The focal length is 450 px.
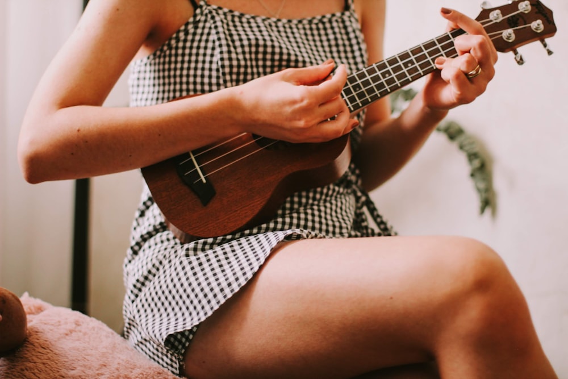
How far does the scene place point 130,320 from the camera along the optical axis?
29.2 inches

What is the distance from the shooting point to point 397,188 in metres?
1.45

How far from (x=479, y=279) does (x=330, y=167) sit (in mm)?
340

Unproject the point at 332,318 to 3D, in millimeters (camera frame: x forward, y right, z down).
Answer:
(496, 54, 142)

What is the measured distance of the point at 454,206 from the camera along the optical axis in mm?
1294

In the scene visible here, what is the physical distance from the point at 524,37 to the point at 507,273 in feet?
1.83

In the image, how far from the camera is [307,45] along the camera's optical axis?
85cm

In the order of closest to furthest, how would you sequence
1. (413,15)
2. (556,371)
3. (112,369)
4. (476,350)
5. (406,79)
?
1. (476,350)
2. (112,369)
3. (406,79)
4. (556,371)
5. (413,15)

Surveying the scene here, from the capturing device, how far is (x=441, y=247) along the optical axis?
1.56 feet

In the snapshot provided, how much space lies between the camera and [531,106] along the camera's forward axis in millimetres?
1133

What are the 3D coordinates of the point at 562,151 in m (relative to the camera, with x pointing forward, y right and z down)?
(1.07, 0.66, -0.09)

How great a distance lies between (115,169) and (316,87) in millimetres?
314

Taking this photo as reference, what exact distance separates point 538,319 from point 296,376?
855mm

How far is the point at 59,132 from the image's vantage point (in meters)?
0.61

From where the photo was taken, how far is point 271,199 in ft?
2.29

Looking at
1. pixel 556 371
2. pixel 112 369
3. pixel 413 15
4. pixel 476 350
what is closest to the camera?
pixel 476 350

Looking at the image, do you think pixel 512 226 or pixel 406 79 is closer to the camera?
pixel 406 79

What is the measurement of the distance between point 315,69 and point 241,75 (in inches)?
5.7

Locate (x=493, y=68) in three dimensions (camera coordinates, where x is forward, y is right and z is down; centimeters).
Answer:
(74, 34, -20)

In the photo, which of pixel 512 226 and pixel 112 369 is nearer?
pixel 112 369

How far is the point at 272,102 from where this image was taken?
2.10 ft

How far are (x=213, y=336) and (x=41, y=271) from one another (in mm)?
1005

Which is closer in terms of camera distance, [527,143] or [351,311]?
[351,311]
